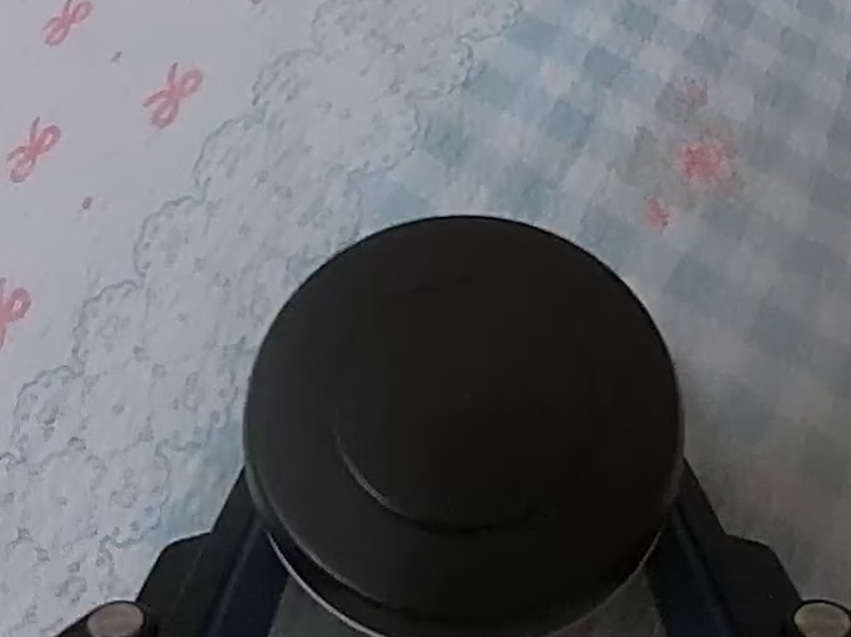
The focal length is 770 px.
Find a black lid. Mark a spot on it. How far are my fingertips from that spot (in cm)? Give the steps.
Where the fingertips would meet: pixel (467, 486), depth ≈ 12.9 cm
Black lid: pixel (462, 409), depth ≈ 8.6 cm
Forward = object depth - fingertip depth = 8.6 - 12.9 = -4.3 cm
Right of the fingertips ≈ -0.1 cm
Down from the fingertips ≈ -2.1 cm
Total distance = sqrt(forward^2 + right^2 + down^2) = sqrt((-4.3)^2 + (-0.1)^2 + (-2.1)^2) = 4.8 cm
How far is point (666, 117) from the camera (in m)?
0.155
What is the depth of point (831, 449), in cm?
12.5
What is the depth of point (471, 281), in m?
0.093
